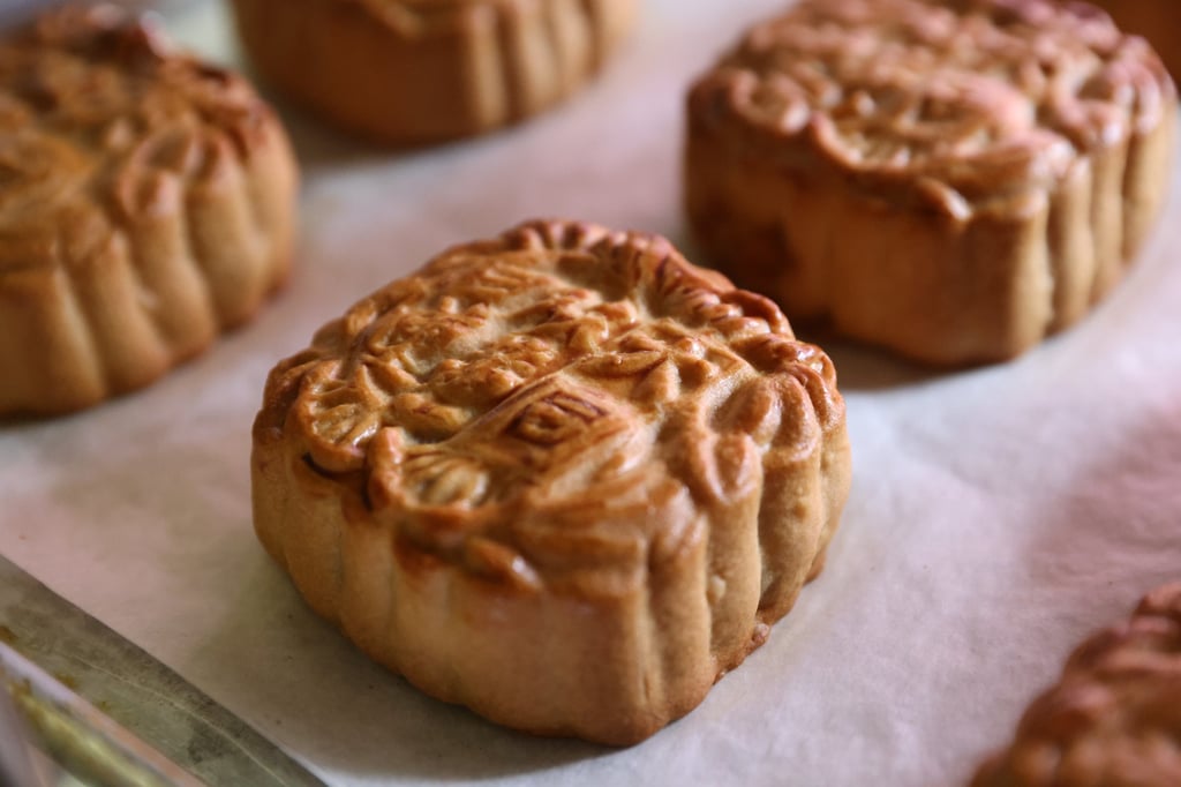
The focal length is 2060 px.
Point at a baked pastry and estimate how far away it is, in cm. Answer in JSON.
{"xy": [554, 478], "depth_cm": 27.6}
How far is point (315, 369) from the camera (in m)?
0.305
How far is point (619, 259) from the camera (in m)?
0.323
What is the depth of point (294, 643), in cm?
30.3
